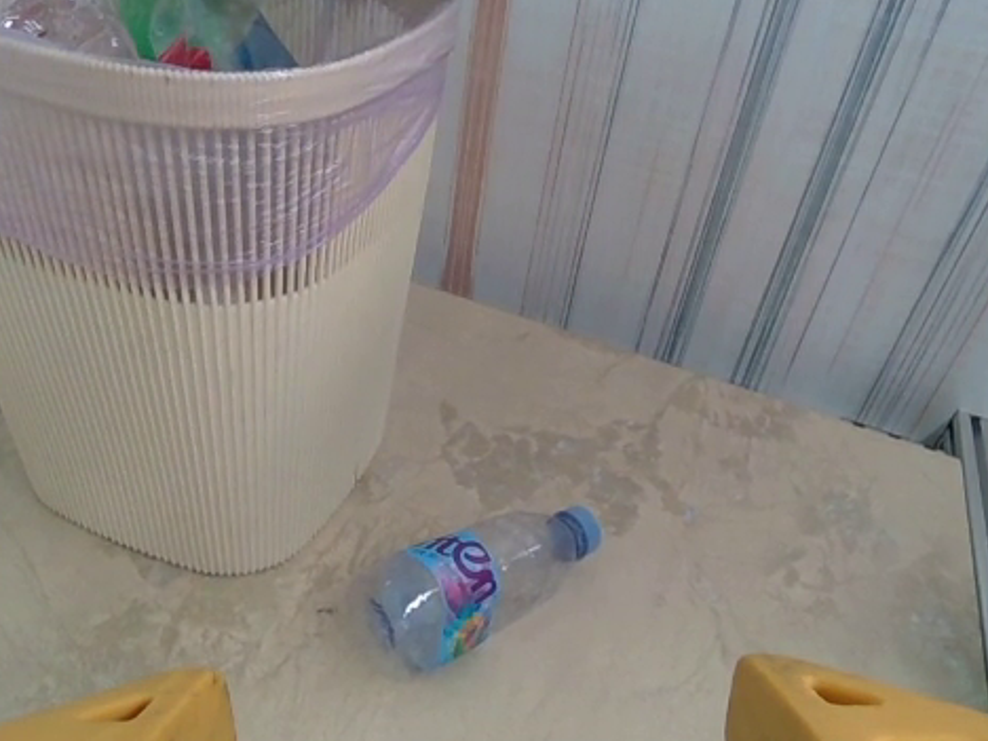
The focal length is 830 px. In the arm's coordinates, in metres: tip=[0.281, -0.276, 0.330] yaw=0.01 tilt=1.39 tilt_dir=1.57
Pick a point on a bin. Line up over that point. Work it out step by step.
Bin: at (180, 381)
Where the gripper would land: below the image
Error right in the image ≈ -0.123 m
Error up in the image ≈ 0.259 m
Image right, in the arm's axes = (cos(yaw), sin(yaw)) = (cos(0.01), sin(0.01)) = (1.000, 0.010)
Image up, in the arm's axes = (-sin(yaw), cos(yaw)) = (-0.010, 1.000)
Move = error right · image right + error up · image up = -0.123 · (1.000, 0.010) + 0.259 · (-0.010, 1.000) = (-0.126, 0.258) m
Goal = tip + move = (0.281, -0.276) + (-0.126, 0.258) = (0.155, -0.018) m
Distance to move = √((-0.126)² + 0.258²) = 0.287 m
Already lined up (within 0.02 m)? 0.287 ≥ 0.02, so no
